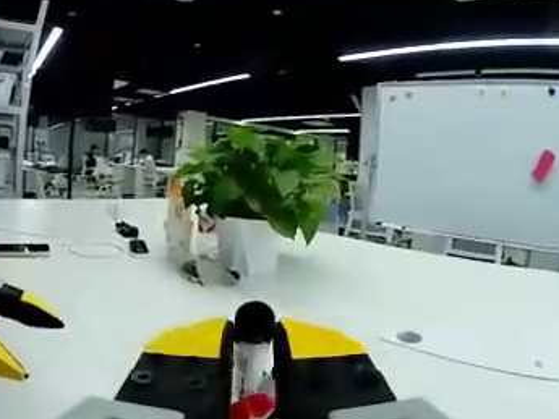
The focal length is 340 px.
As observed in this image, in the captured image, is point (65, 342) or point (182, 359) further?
point (65, 342)

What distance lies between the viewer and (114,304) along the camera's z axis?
51.3 cm

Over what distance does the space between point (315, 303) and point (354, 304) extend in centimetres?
7.5

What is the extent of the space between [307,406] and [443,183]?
1.340 meters

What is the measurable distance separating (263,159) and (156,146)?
4.991 m

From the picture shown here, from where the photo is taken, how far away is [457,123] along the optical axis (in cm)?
118.5

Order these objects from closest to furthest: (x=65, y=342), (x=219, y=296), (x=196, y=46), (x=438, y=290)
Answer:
(x=65, y=342) → (x=219, y=296) → (x=438, y=290) → (x=196, y=46)

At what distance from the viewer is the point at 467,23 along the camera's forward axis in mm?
2931

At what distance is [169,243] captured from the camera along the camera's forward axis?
2.709 ft

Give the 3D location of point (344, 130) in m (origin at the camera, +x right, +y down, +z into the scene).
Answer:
(1.005, -1.187, 5.059)

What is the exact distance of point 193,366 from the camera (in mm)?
83

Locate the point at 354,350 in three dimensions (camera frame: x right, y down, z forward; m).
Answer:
(0.023, 0.042, 0.094)

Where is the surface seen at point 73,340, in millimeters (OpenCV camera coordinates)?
(-268, 188, 376)

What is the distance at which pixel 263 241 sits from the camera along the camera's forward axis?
759 millimetres

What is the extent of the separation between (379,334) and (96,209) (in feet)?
4.303

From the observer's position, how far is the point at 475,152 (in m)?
1.145

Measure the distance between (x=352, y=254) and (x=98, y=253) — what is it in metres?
0.718

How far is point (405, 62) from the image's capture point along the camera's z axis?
4259 mm

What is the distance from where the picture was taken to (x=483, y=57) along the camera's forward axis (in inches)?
141.68

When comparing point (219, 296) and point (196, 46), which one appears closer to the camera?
point (219, 296)

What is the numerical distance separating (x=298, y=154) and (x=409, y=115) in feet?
2.656

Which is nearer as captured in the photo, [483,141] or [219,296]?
[219,296]

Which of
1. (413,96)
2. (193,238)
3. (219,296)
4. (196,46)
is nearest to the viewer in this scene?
(219,296)
